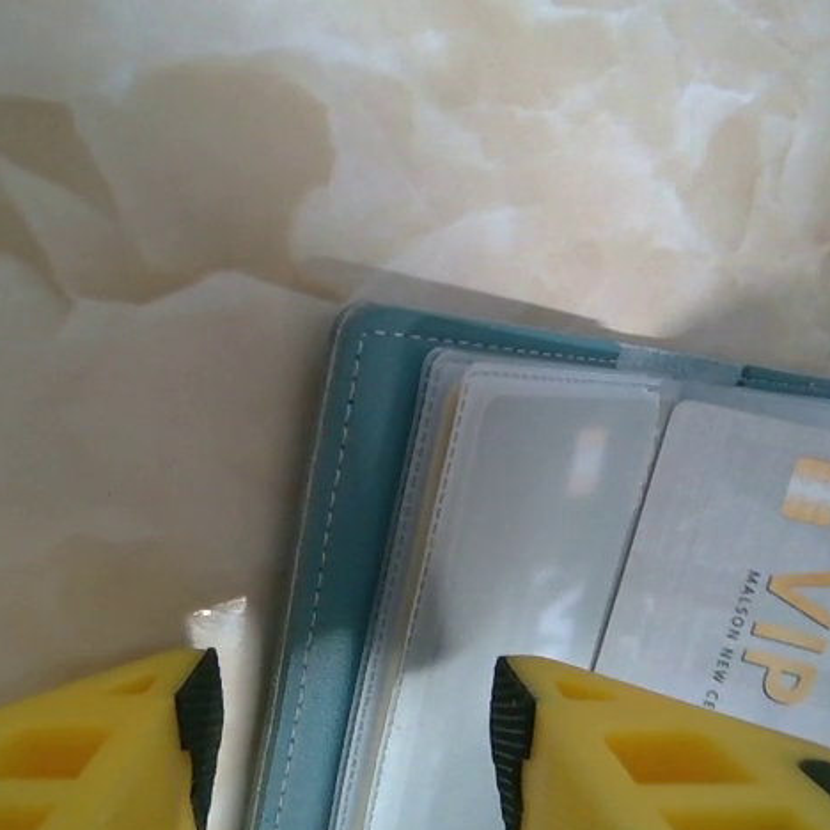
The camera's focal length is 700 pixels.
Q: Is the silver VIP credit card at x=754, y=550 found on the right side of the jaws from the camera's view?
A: yep
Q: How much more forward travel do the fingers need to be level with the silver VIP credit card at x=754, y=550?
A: 3.2 cm
